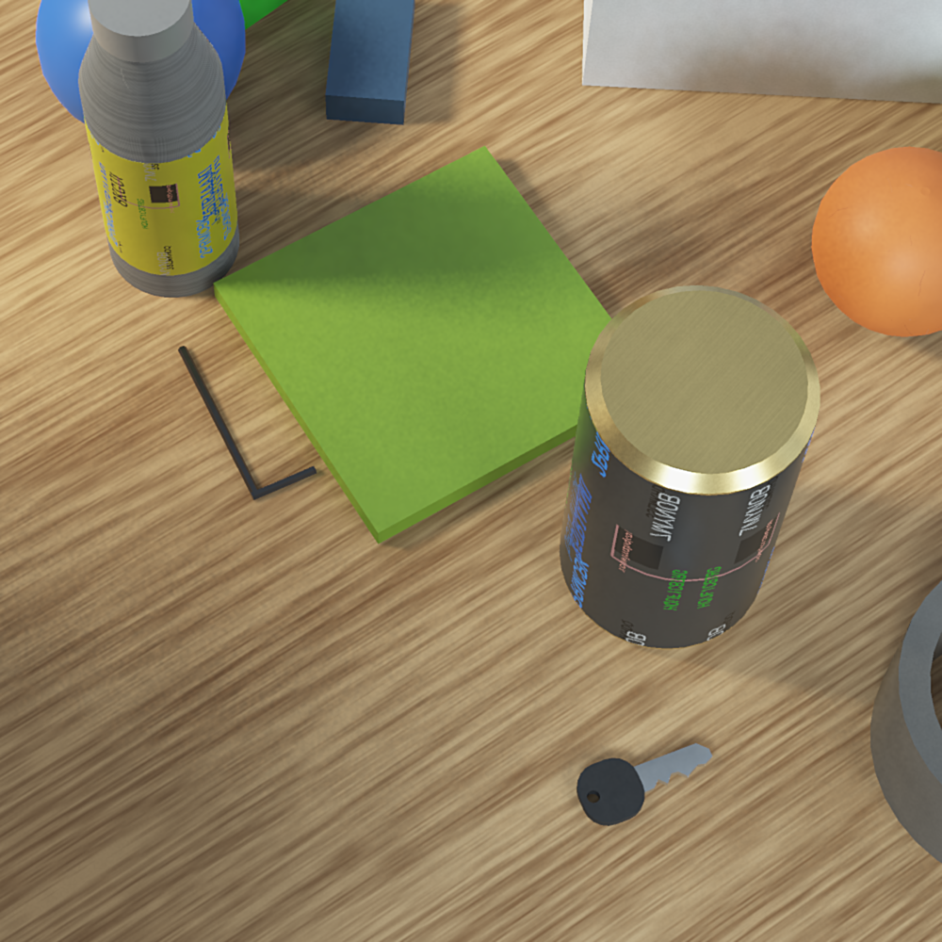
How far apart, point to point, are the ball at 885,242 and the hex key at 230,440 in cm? 22.0
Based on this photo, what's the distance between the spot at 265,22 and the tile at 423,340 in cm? 14.6
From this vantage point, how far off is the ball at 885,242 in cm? 79.9
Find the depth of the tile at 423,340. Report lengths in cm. 83.1
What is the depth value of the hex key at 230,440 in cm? 81.9
